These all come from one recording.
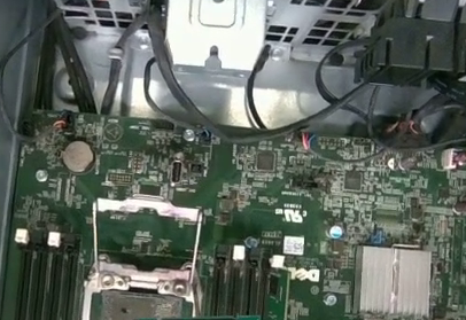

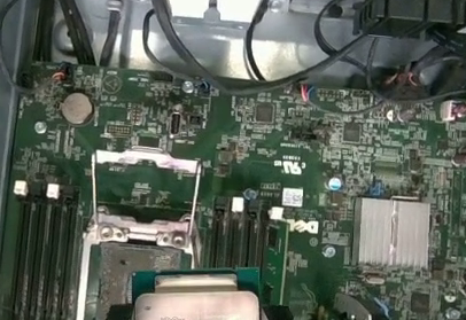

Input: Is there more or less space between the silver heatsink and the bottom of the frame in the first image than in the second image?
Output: less
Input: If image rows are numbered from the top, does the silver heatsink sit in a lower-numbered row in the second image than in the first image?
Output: yes
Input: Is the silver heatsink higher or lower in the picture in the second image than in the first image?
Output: higher
